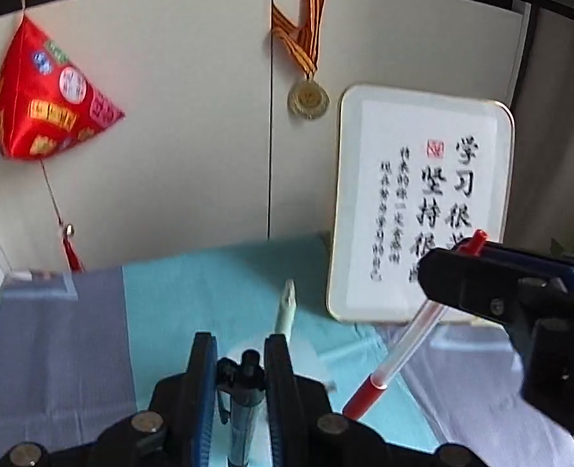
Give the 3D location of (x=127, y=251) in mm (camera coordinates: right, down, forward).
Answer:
(-295, 33, 698)

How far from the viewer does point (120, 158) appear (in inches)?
23.01

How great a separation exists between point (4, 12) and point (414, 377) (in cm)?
68.4

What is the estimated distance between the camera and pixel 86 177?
0.582m

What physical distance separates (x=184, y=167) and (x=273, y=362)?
0.569 meters

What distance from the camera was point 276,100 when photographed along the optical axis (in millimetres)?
609

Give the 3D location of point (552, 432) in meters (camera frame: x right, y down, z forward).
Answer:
(0.283, 0.200, 0.310)

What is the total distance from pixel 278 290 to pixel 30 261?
0.516 metres

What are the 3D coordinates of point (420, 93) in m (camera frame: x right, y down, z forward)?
(0.132, -0.136, 0.358)

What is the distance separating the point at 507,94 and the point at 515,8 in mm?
192

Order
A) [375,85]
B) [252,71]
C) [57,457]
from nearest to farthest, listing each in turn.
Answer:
[57,457]
[375,85]
[252,71]

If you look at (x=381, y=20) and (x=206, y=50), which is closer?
(x=206, y=50)

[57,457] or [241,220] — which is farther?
[241,220]

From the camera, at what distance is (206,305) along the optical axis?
424 millimetres

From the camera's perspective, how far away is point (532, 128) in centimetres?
76.1

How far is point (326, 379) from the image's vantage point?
362 millimetres

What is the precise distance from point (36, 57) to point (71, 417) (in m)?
0.412

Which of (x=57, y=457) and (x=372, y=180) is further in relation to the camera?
(x=372, y=180)

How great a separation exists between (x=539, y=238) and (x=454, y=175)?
58.5 cm

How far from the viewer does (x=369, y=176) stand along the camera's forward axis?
378mm

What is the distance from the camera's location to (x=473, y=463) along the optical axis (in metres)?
0.065

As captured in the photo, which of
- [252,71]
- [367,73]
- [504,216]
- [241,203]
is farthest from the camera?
[241,203]

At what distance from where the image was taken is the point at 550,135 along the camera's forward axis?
2.335 feet
